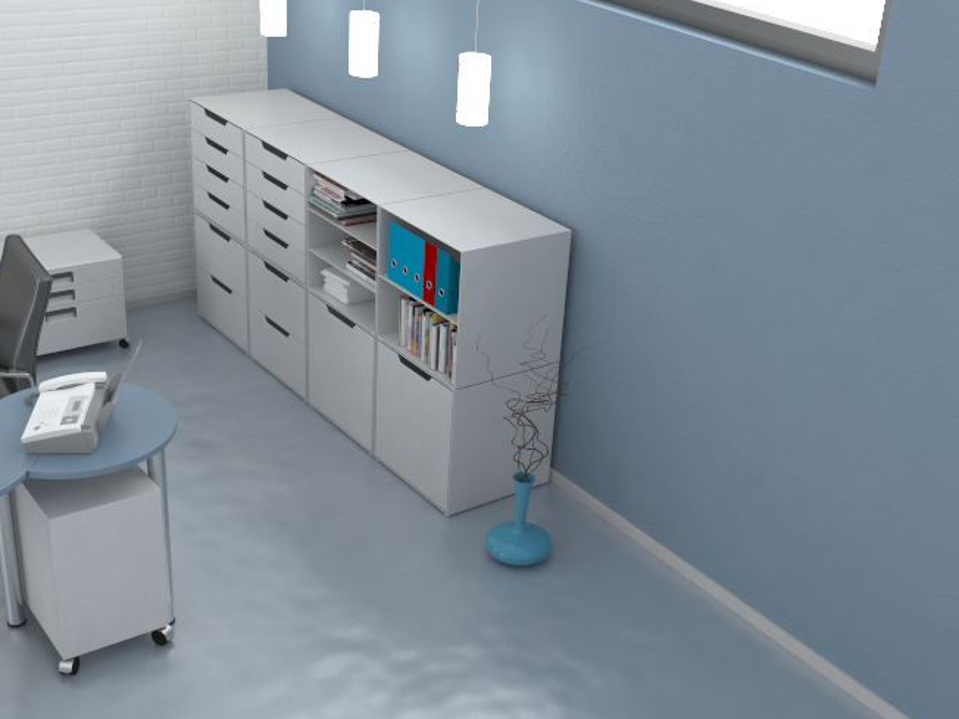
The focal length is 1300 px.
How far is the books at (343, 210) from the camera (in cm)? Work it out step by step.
Edges: (310, 205), (377, 212)
Real size ~ 28.9 cm
Apparent size = sqrt((377 - 310)**2 + (212 - 205)**2) = 67 px
Depth = focal length * real size / apparent size = 1300 * 28.9 / 67 = 560.7 cm
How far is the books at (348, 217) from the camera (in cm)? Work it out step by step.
Edges: (311, 210), (377, 210)
Real size ~ 28.4 cm
Apparent size = 377 - 311 = 66 px
Depth = focal length * real size / apparent size = 1300 * 28.4 / 66 = 559.4 cm
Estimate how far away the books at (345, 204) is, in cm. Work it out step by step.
Edges: (309, 201), (376, 206)
Real size ~ 28.8 cm
Apparent size = sqrt((376 - 309)**2 + (206 - 201)**2) = 67 px
Depth = focal length * real size / apparent size = 1300 * 28.8 / 67 = 558.8 cm
